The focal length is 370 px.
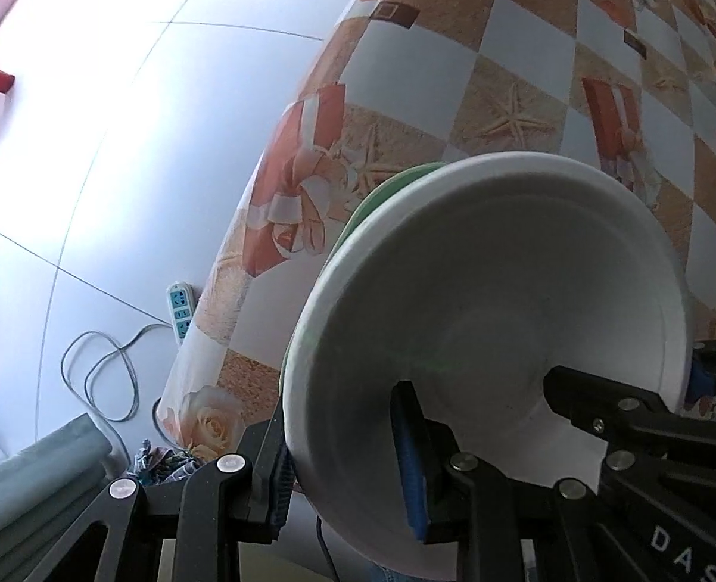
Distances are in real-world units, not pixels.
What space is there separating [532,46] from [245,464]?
0.872ft

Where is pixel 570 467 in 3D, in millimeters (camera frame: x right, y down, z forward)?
(87, 71, 118)

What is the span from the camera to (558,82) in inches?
7.17

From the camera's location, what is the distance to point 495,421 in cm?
13.6

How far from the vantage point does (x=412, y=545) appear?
0.10m

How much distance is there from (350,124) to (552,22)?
17.3 cm

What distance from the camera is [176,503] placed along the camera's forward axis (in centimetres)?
6.8

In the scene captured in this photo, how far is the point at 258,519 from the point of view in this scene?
0.217 ft

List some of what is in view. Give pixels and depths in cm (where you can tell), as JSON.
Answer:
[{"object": "power strip", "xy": [180, 308]}, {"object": "green plate", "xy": [387, 192]}, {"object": "table", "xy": [535, 44], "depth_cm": 18.0}, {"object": "white foam bowl", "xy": [487, 276], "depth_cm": 12.9}]

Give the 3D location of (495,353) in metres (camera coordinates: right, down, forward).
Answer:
(0.055, 0.025, 0.138)

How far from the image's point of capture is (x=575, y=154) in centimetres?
18.3

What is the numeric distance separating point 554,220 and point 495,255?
0.03 m

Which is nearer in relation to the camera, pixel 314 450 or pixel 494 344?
pixel 314 450

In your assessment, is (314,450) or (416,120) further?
(416,120)

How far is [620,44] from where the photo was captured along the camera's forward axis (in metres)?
0.18

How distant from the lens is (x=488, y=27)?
17.9 cm

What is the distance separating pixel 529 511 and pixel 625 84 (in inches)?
10.97

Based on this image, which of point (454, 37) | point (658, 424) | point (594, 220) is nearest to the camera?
point (658, 424)
